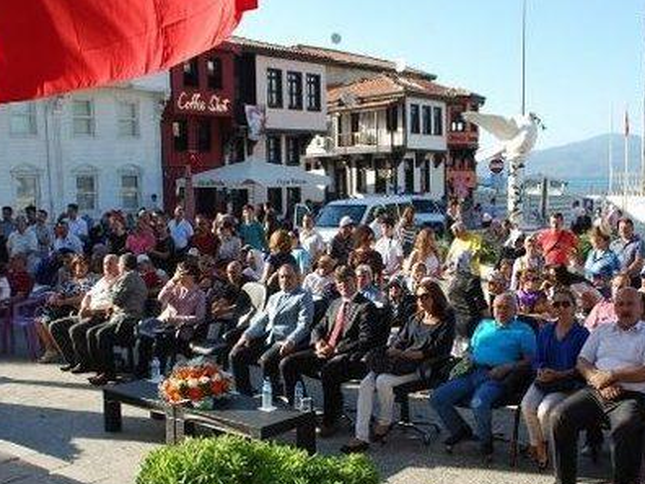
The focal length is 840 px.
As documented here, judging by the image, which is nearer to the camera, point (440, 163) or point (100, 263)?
point (100, 263)

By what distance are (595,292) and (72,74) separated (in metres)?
7.54

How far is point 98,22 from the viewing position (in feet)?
11.0

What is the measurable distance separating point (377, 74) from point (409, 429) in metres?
47.5

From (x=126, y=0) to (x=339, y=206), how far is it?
17.3m

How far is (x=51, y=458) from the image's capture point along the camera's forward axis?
7046 mm

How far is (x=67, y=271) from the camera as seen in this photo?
1243 centimetres

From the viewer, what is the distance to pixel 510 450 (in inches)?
281

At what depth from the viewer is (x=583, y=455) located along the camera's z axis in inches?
277

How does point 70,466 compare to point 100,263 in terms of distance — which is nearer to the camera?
point 70,466

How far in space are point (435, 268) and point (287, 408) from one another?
5078mm

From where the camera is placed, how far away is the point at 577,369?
21.7 ft

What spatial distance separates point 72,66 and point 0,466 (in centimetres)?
347

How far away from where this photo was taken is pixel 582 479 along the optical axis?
21.1 feet

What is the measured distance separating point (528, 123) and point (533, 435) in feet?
53.2

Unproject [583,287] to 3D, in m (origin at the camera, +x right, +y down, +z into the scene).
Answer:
(3.15, 0.55, 9.97)

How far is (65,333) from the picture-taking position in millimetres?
10602

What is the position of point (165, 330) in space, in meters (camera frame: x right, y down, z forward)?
(-1.80, 1.01, 9.64)

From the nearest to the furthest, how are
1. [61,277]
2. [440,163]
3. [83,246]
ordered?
[61,277] → [83,246] → [440,163]

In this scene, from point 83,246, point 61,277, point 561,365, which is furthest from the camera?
point 83,246

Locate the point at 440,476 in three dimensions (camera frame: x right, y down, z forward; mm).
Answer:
(937, 1862, 6545)

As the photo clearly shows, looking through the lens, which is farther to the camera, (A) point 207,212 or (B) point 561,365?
(A) point 207,212

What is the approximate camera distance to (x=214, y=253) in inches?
571
